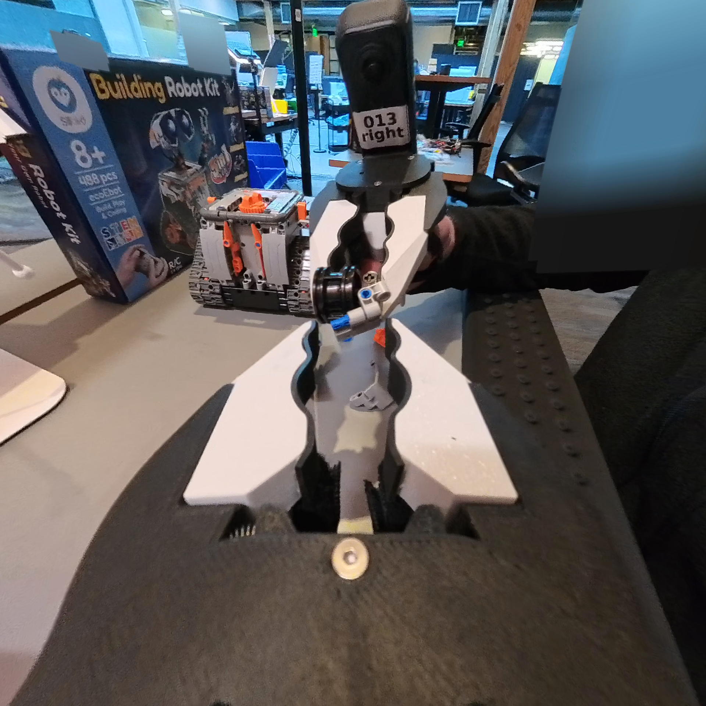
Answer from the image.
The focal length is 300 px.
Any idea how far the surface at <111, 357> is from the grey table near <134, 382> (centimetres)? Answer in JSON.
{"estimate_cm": 5.1}
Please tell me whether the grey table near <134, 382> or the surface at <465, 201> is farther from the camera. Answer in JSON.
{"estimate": "surface at <465, 201>"}
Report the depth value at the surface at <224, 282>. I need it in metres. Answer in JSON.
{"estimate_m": 0.334}
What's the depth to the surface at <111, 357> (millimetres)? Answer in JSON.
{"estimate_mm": 298}
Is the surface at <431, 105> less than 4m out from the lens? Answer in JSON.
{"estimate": true}
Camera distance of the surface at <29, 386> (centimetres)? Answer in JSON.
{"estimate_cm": 26.3}
